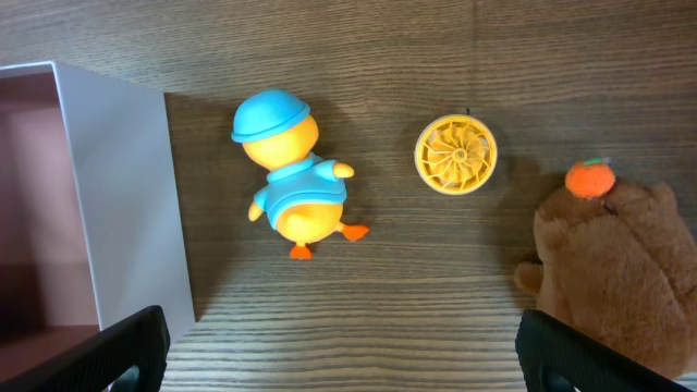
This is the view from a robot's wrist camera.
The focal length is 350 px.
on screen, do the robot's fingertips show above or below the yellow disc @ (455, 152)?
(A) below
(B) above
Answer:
A
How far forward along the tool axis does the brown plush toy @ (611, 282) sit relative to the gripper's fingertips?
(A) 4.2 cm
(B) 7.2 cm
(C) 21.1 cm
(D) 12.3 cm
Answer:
B
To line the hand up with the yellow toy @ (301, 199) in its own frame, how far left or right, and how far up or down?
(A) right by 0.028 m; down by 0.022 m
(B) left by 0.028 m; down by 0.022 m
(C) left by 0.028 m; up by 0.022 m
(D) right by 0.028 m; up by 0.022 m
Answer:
B
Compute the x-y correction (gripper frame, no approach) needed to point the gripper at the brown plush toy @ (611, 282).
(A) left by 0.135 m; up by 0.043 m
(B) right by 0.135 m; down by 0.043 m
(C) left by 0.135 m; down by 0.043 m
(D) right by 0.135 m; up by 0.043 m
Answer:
B
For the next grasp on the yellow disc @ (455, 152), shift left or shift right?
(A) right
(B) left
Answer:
A
